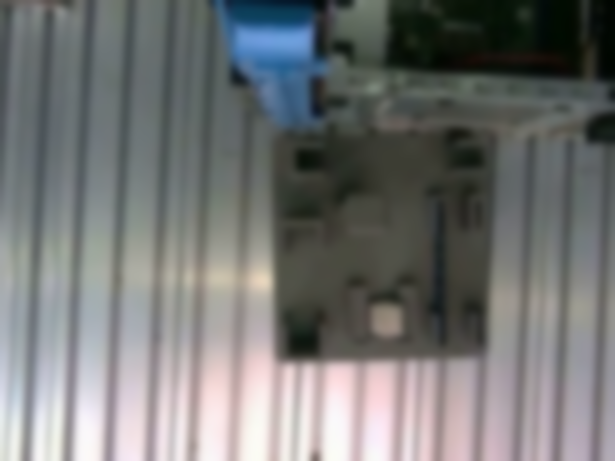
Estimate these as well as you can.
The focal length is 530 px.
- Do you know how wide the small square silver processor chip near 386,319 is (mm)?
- 31 millimetres
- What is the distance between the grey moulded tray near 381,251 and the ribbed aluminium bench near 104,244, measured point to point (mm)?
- 268 millimetres
